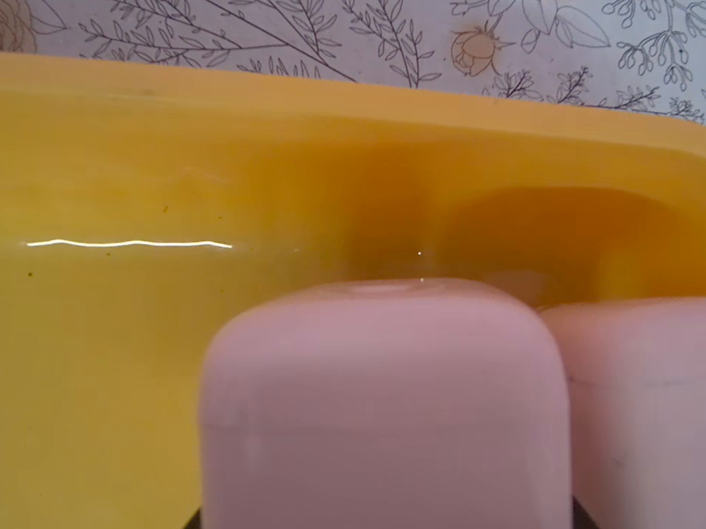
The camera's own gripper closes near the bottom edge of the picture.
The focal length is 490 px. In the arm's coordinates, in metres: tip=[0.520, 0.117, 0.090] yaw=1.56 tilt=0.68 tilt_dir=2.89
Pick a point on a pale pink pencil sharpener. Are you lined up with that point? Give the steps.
Pale pink pencil sharpener: at (693, 410)
Spot straight below the gripper: (342, 452)
Gap right in the image ≈ 0.062 m
Gap up in the image ≈ 0.021 m
Image right, in the arm's axes = (cos(yaw), sin(yaw)) = (cos(1.56), sin(1.56)) = (0.011, 1.000)
Image up, in the arm's axes = (-sin(yaw), cos(yaw)) = (-1.000, 0.011)
Move = gap right × image right + gap up × image up = 0.062 × (0.011, 1.000) + 0.021 × (-1.000, 0.011) = (-0.020, 0.062) m
New position = tip + move = (0.520, 0.117) + (-0.020, 0.062) = (0.500, 0.179) m
Distance to move = √((-0.020)² + 0.062²) = 0.065 m
Lined up (within 0.02 m)? 0.065 ≥ 0.02, so no
